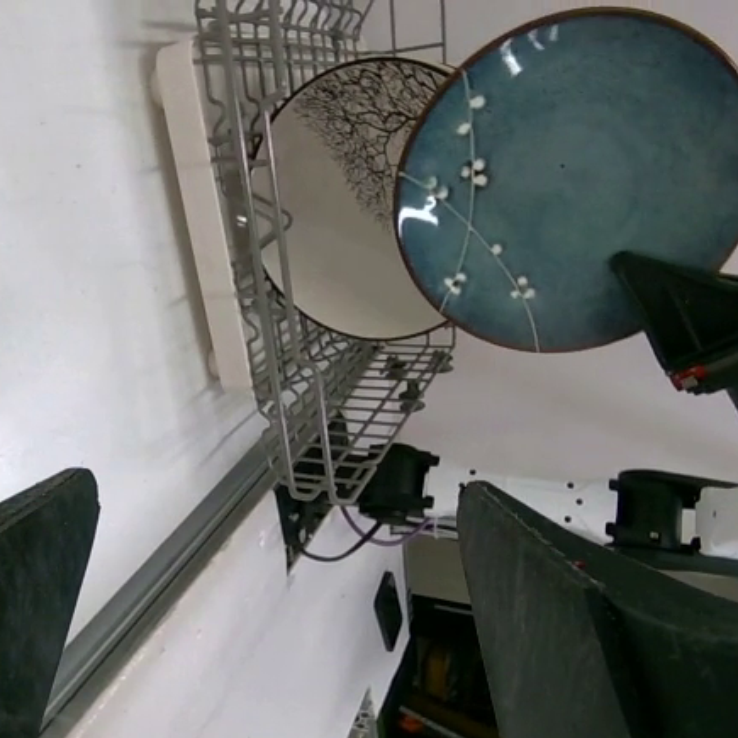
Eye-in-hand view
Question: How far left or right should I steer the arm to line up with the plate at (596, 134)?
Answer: Right by 0.179 m

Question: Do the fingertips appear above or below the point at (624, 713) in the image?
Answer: Above

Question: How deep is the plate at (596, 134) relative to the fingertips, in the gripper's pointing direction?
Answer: 0.296 m

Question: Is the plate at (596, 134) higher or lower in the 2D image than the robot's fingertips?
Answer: Higher

